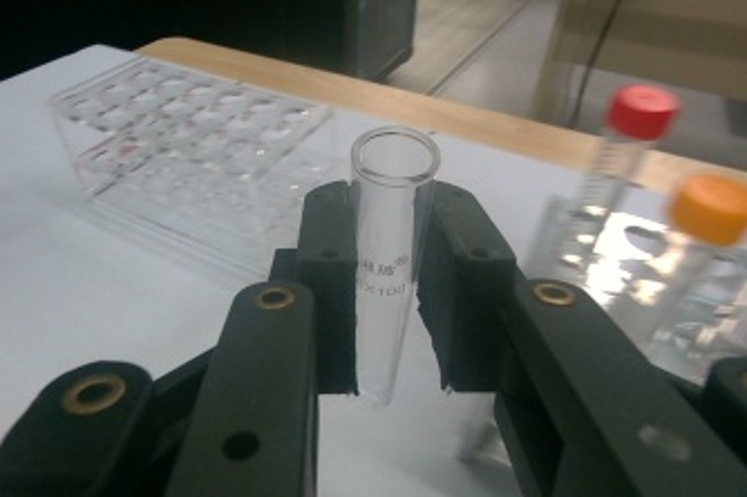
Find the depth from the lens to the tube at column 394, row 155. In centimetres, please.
9.2 centimetres

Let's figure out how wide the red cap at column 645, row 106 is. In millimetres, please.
19 millimetres

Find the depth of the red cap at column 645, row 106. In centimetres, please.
16.1 centimetres

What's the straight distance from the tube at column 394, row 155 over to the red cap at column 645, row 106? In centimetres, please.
11.7 centimetres

